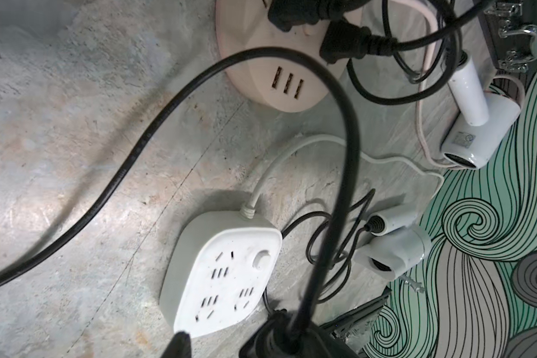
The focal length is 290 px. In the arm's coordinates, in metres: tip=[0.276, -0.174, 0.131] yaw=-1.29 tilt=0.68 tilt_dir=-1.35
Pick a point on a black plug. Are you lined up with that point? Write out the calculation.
Black plug: at (305, 3)
Spot straight below the gripper: (120, 186)
Gap right in the image ~ 0.093 m
Gap up in the image ~ 0.091 m
Image right, in the arm's axes = (cos(yaw), sin(yaw)) = (cos(-1.29), sin(-1.29)) = (0.277, -0.961)
Image up, in the arm's axes = (-sin(yaw), cos(yaw)) = (0.961, 0.277)
Move = gap right * image right + gap up * image up = 0.093 * (0.277, -0.961) + 0.091 * (0.961, 0.277) = (0.113, -0.064) m
Target = tip + move = (0.276, -0.174) + (0.113, -0.064) = (0.389, -0.238) m
Distance to move = sqrt(0.113**2 + (-0.064)**2) = 0.130 m
Lined up (within 0.02 m)? 0.130 >= 0.02, so no
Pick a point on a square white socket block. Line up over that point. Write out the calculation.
Square white socket block: at (228, 248)
Spot straight below the gripper: (120, 186)
Gap right in the image ~ 0.058 m
Gap up in the image ~ -0.060 m
Image right, in the arm's axes = (cos(yaw), sin(yaw)) = (cos(-1.29), sin(-1.29)) = (0.277, -0.961)
Image up, in the arm's axes = (-sin(yaw), cos(yaw)) = (0.961, 0.277)
Move = gap right * image right + gap up * image up = 0.058 * (0.277, -0.961) + (-0.060) * (0.961, 0.277) = (-0.042, -0.072) m
Target = tip + move = (0.276, -0.174) + (-0.042, -0.072) = (0.234, -0.246) m
Distance to move = sqrt((-0.042)**2 + (-0.072)**2) = 0.083 m
Lined up already (within 0.02 m)? 0.083 >= 0.02, so no
